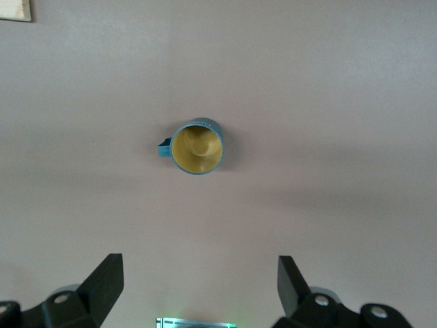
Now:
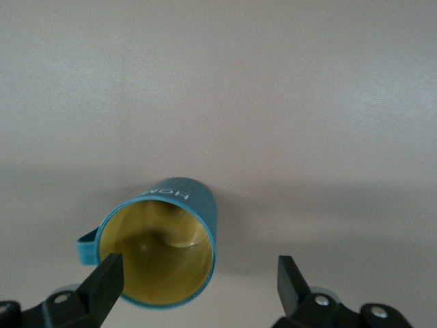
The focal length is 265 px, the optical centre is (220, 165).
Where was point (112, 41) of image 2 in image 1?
[164, 38]
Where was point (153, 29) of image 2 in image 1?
[188, 32]
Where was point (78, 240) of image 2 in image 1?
[159, 145]
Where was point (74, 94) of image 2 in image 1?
[143, 69]
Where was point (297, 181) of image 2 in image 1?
[267, 119]
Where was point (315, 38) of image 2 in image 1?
[279, 38]
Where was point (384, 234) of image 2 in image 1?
[313, 149]
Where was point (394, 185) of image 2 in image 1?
[319, 122]
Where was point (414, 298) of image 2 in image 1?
[328, 183]
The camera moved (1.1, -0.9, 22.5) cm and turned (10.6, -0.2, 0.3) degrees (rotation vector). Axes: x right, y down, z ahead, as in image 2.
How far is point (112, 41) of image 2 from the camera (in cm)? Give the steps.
Match in image 1: (164, 38)
Lens distortion: small
Without the rotation = (164, 38) rotated by (-10.6, 0.2, -0.3) degrees = (168, 94)
Parallax in x = 168 - 112 = 56 px
Pixels from centre = 168 - 220 = -52 px
Depth = (focal length × move right - pixels from centre × move ahead) / parallax = (265 × 1.1 - (-52) × 22.5) / 56 = (291.5 - (-1170)) / 56 = 1461.5 / 56 = 26.1 cm
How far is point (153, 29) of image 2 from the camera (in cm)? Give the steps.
Match in image 1: (188, 32)
Lens distortion: small
Without the rotation = (188, 32) rotated by (-10.6, 0.2, -0.3) degrees = (191, 89)
Parallax in y = 89 - 29 = 60 px
Pixels from centre = 89 - 165 = -76 px
Depth = (focal length × move down - pixels from centre × move ahead) / parallax = (265 × (-0.9) - (-76) × 22.5) / 60 = (-238.5 - (-1710)) / 60 = 1471.5 / 60 = 24.5 cm
